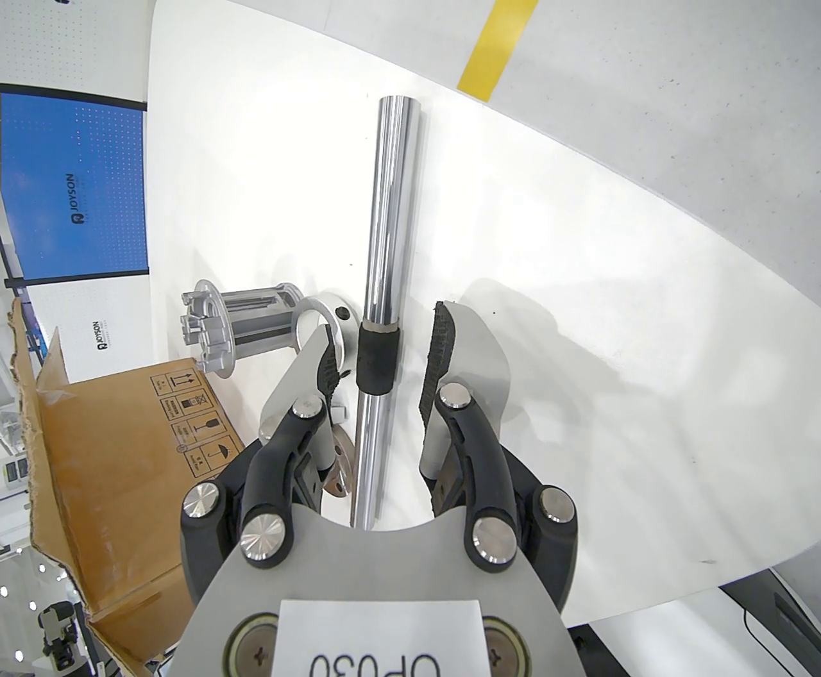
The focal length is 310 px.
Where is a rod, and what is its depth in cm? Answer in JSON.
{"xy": [397, 130], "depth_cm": 11.5}
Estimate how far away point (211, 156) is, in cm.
25.2
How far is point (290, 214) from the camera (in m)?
0.19
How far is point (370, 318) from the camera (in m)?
0.14
